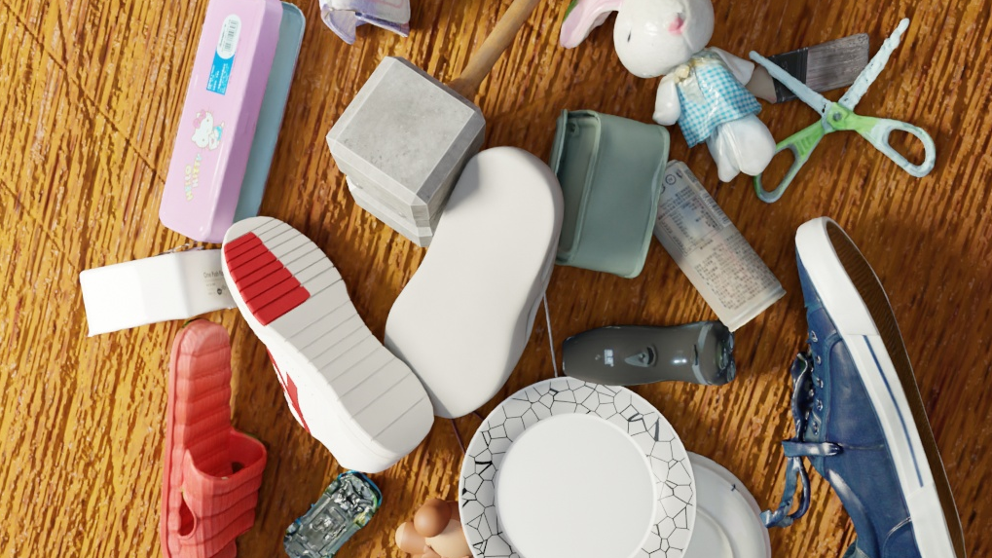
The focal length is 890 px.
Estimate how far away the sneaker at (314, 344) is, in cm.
75.1
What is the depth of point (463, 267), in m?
0.660
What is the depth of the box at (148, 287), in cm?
75.1
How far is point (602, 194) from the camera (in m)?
0.663
